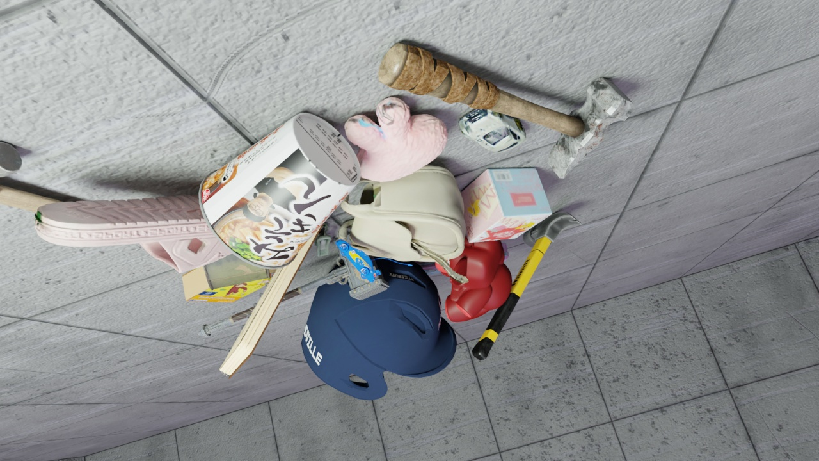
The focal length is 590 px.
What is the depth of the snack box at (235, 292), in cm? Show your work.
Edge pixels: (182, 276), (269, 281)
Actual span across the line of sight ≈ 13.3 cm
Span in pixels = √((269 - 182)² + (281 - 276)²) = 87 px
Distance from the camera = focal length · actual span / span in pixels = 590 · 13.3 / 87 = 90.2 cm
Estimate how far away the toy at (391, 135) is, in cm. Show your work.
Edge pixels: (360, 172), (445, 125)
Actual span across the line of sight ≈ 10.2 cm
Span in pixels = √((445 - 360)² + (172 - 125)²) = 97 px
Distance from the camera = focal length · actual span / span in pixels = 590 · 10.2 / 97 = 62.0 cm
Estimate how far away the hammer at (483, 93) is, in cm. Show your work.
Edge pixels: (393, 45), (591, 150)
Actual span across the line of sight ≈ 23.0 cm
Span in pixels = √((591 - 393)² + (150 - 45)²) = 224 px
Distance from the camera = focal length · actual span / span in pixels = 590 · 23.0 / 224 = 60.6 cm
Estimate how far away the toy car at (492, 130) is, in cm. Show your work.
Edge pixels: (459, 119), (524, 140)
Actual span across the line of sight ≈ 7.9 cm
Span in pixels = √((524 - 459)² + (140 - 119)²) = 68 px
Distance from the camera = focal length · actual span / span in pixels = 590 · 7.9 / 68 = 68.5 cm
